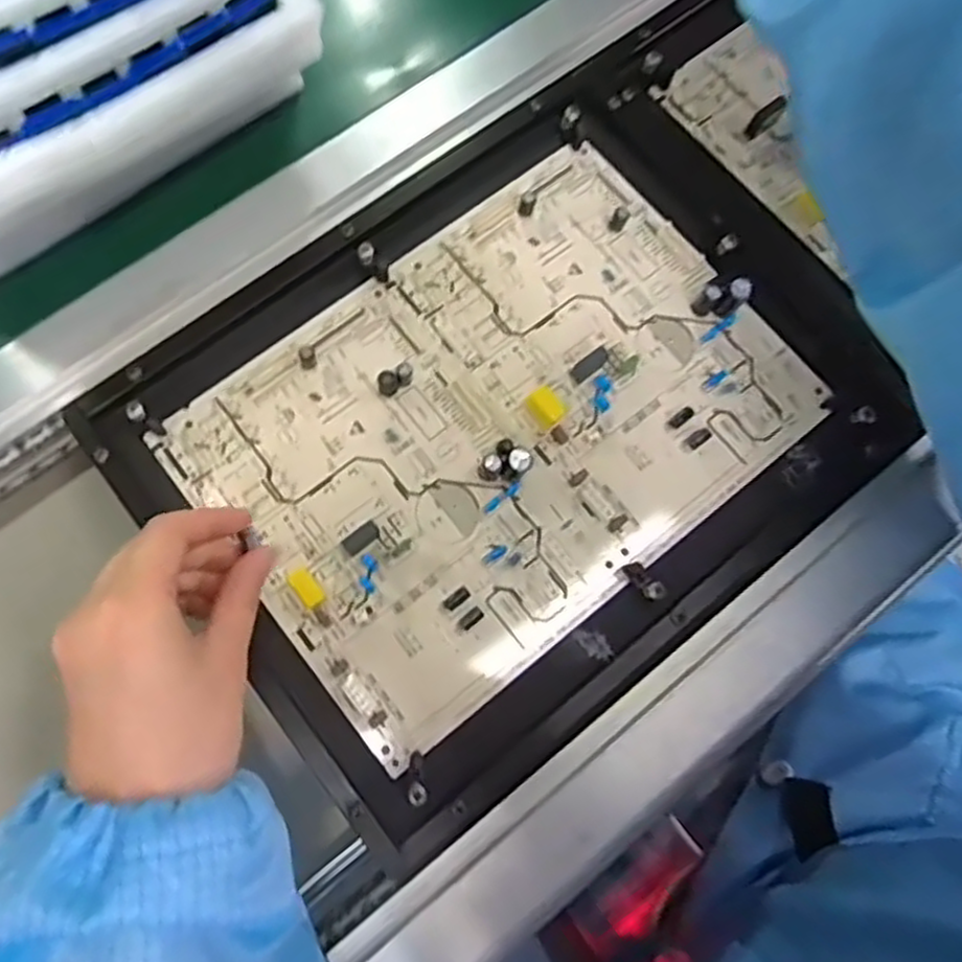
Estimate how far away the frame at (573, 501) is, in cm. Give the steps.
Endpoints: (251, 682), (825, 272)
Real span ≈ 35.0 cm
Span in the image = √((825 − 251)² + (682 − 272)²) = 705 px
Focal length ≈ 750 px
Depth = focal length × real span / span in the image = 750 × 35.0 / 705 = 37.2 cm
